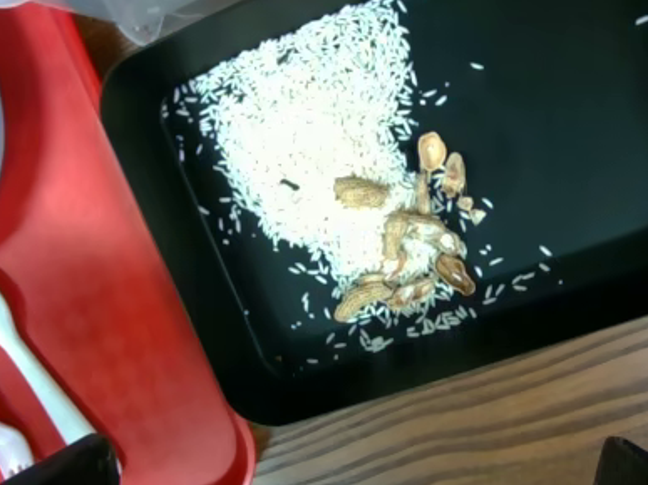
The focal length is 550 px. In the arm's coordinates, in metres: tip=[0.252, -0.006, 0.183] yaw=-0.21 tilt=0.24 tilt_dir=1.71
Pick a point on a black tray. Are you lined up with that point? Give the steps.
Black tray: pixel (637, 179)
Going straight down, the gripper lands at: (387, 260)
Offset right in the picture: about 0.118 m
Offset up in the picture: about 0.041 m
Picture right, in the arm's axes = (cos(yaw), sin(yaw)) = (cos(-0.21), sin(-0.21)) = (0.978, -0.208)
Picture up, in the arm's axes = (-sin(yaw), cos(yaw)) = (0.208, 0.978)
Move = offset right * picture right + offset up * picture up = 0.118 * (0.978, -0.208) + 0.041 * (0.208, 0.978) = (0.124, 0.016) m
Goal = tip + move = (0.252, -0.006) + (0.124, 0.016) = (0.376, 0.010) m
Distance to move = sqrt(0.124^2 + 0.016^2) = 0.125 m
Lined up (within 0.02 m)? 0.125 >= 0.02, so no
